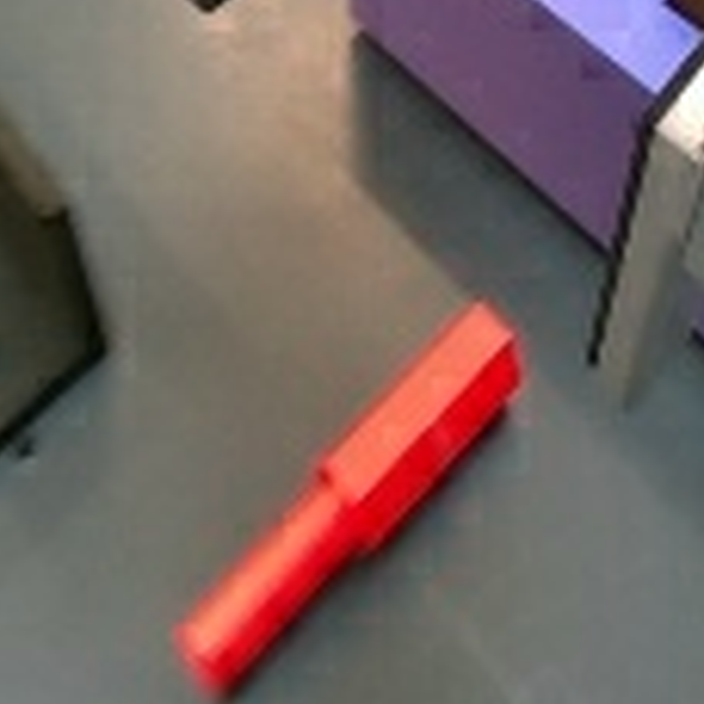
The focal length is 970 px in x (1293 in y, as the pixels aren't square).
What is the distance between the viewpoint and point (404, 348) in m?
0.273

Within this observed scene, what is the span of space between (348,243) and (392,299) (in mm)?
20

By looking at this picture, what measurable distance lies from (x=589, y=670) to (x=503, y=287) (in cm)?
8.8

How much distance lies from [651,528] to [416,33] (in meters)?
0.135

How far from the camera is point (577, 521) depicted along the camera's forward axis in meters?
0.249

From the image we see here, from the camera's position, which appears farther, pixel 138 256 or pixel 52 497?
pixel 138 256

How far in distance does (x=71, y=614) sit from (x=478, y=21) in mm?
165

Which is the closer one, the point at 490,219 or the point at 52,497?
the point at 52,497

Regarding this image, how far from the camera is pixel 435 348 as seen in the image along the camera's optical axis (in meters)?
0.273

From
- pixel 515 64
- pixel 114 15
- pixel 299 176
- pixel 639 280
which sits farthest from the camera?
pixel 114 15

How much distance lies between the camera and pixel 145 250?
0.289m

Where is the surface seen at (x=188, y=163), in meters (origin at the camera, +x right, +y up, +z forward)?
(-0.051, 0.045, 0.304)

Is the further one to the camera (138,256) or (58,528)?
(138,256)

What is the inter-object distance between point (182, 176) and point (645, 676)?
174 millimetres

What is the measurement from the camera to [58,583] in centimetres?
24.4

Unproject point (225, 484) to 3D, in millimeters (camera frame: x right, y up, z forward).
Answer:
(-33, -26, 255)

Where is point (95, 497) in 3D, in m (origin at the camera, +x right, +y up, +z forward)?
(-0.067, -0.028, 0.254)

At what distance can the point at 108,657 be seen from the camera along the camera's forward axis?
0.772ft

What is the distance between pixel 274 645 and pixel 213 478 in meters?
0.039

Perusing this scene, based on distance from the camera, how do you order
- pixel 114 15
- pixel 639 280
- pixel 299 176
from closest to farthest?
pixel 639 280
pixel 299 176
pixel 114 15

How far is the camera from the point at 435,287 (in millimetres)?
282

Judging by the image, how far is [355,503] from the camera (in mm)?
230

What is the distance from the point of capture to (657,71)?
0.796 ft
